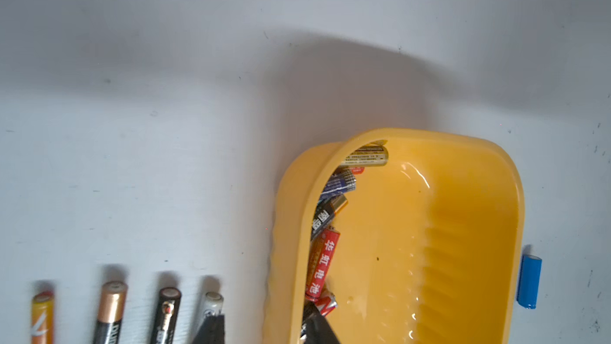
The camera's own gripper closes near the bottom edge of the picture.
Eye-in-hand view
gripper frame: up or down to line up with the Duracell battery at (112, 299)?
down
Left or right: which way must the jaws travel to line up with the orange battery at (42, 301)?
left
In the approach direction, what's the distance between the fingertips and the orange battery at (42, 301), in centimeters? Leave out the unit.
4.5
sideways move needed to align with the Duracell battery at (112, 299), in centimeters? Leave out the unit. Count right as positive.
-8.6
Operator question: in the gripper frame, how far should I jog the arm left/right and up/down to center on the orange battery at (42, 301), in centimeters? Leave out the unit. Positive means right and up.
-11.9, -4.4
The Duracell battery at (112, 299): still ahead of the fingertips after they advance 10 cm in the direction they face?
nope
